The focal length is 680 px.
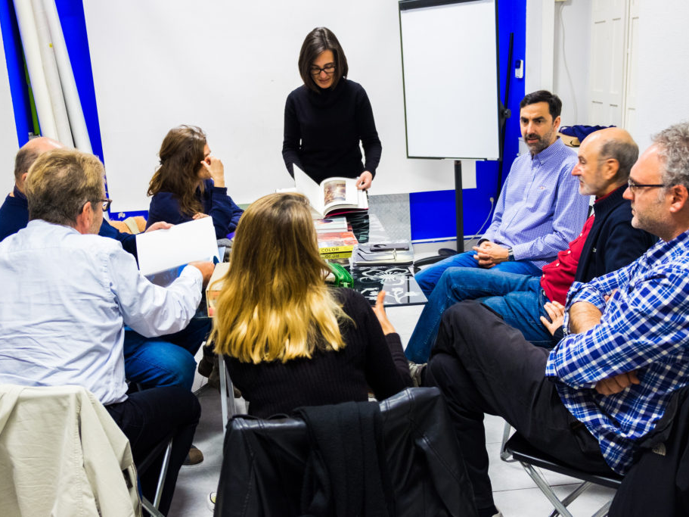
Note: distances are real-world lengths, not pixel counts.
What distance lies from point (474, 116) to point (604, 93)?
3.32 feet

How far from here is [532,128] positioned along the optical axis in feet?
10.4

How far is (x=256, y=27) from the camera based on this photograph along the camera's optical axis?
4.87 m

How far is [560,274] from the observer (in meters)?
2.53

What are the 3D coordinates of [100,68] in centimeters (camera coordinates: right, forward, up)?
(-173, 484, 135)

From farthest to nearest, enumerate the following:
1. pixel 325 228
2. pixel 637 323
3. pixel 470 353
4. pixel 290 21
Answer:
pixel 290 21, pixel 325 228, pixel 470 353, pixel 637 323

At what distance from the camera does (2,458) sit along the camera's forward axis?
1.64 meters

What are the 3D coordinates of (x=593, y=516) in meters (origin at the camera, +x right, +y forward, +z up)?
(0.67, 1.81, -0.70)

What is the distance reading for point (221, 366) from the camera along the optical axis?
2313 mm

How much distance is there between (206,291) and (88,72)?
3275 millimetres

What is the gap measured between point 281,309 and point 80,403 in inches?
19.8

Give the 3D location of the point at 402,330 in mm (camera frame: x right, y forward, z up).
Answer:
(338, 3921, -417)

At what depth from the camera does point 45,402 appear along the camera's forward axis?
1551 mm

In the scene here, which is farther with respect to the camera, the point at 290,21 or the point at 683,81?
the point at 290,21

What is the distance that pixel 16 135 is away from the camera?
178 inches

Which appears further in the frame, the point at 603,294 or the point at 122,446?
the point at 603,294

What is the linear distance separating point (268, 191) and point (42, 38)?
1.82m

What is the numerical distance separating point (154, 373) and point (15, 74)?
10.6 feet

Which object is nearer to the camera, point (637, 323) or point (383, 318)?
point (637, 323)

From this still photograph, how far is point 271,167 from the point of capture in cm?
511

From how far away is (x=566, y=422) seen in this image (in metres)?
1.72

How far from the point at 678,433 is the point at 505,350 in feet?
1.63

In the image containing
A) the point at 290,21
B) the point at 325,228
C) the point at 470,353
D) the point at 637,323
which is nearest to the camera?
the point at 637,323
